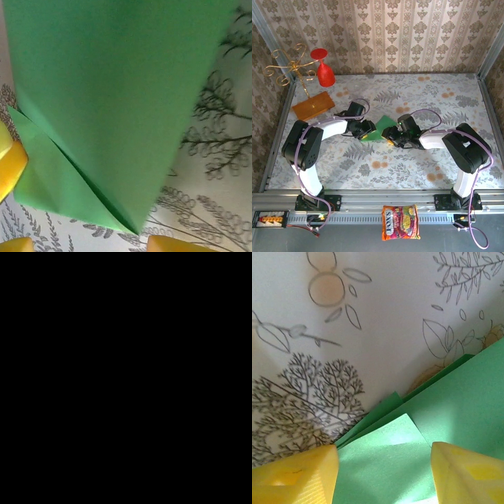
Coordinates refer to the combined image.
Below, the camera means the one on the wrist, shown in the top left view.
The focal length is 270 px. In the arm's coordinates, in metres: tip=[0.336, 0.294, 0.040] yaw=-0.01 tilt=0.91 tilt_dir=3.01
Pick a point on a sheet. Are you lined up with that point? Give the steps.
Sheet: pixel (120, 85)
Where the gripper would land, going straight down: (138, 222)
Gap right in the image ~ -0.010 m
Gap up in the image ~ 0.053 m
Image right, in the arm's axes = (cos(yaw), sin(yaw)) = (cos(-0.01), sin(-0.01)) = (1.000, -0.010)
Image up, in the arm's axes = (-sin(yaw), cos(yaw)) = (0.010, 1.000)
Move = gap right * image right + gap up * image up = -0.010 * (1.000, -0.010) + 0.053 * (0.010, 1.000) = (-0.009, 0.053) m
New position = tip + move = (0.336, 0.294) + (-0.009, 0.053) = (0.327, 0.347) m
Length of the move = sqrt((-0.009)**2 + 0.053**2) = 0.054 m
Lined up (within 0.02 m)? 0.054 >= 0.02, so no
